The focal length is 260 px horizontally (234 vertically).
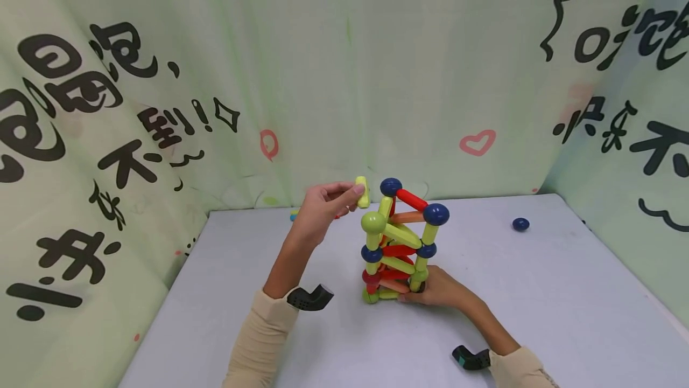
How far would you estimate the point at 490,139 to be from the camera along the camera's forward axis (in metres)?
0.632

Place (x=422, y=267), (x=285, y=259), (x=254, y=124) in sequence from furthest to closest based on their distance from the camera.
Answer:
(x=254, y=124)
(x=422, y=267)
(x=285, y=259)

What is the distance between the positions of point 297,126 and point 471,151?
432 mm

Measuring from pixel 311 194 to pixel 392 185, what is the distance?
127mm

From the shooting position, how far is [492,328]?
1.366 ft

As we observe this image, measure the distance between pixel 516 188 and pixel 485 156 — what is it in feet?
0.566

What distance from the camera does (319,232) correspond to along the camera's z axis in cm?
36.8

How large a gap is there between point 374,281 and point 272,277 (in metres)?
0.199

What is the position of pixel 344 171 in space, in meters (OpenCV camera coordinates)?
(0.025, -0.063, 0.692)

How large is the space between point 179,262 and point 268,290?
42.2cm

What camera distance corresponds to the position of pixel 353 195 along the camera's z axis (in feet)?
1.217

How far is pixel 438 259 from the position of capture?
606 millimetres

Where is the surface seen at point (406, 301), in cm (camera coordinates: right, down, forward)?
(14.0, 23.2, 51.1)

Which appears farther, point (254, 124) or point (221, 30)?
point (254, 124)

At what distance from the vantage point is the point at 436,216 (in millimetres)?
361

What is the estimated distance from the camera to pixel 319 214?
0.357m

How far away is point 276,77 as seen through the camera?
21.57 inches

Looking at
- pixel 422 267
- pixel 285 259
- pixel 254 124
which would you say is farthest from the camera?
pixel 254 124

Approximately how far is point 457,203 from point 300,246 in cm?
55.8

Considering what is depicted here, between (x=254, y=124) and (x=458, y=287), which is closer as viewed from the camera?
(x=458, y=287)

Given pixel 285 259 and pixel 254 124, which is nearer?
pixel 285 259

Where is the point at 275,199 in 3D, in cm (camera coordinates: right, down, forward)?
(-17.1, 1.7, 74.9)

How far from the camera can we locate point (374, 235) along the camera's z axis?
38.4 centimetres
